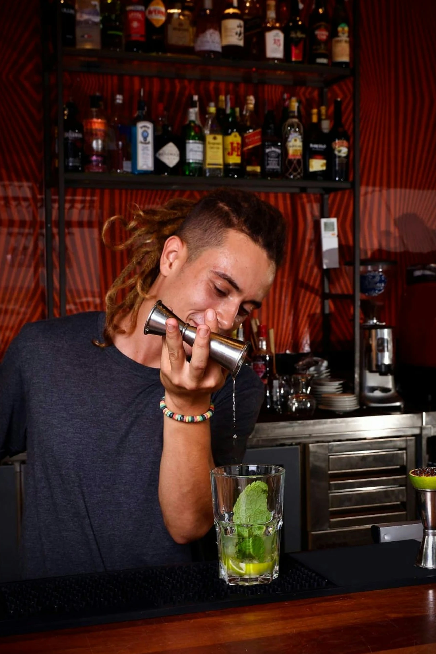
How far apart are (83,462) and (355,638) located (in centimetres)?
73

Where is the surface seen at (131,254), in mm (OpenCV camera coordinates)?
(-383, -322, 3620)

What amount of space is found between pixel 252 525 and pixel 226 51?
8.65ft

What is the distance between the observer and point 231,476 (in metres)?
1.19

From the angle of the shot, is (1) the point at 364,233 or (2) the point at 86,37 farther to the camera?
(1) the point at 364,233

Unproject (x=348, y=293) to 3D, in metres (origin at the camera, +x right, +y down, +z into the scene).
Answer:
(0.60, -0.15, 3.75)

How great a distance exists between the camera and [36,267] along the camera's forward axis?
346 cm

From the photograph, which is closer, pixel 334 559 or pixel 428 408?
pixel 334 559

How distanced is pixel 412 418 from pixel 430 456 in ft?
0.62

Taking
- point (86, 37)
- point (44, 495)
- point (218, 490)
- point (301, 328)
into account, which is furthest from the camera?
point (301, 328)

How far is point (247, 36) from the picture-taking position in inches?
138

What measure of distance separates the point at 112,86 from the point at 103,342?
207cm

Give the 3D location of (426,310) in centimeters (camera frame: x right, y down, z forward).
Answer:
(94, -7, 367)

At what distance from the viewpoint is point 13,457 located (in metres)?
2.74

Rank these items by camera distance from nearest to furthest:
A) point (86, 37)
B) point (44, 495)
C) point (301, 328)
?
point (44, 495) → point (86, 37) → point (301, 328)

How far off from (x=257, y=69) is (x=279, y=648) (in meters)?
2.87

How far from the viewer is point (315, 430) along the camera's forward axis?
309 centimetres

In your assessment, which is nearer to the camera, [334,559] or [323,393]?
[334,559]

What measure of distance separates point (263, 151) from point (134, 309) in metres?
1.94

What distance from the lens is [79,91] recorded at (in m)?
3.46

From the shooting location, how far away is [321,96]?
3.83 m

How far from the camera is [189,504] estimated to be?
4.75 feet

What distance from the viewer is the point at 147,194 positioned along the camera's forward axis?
3593mm
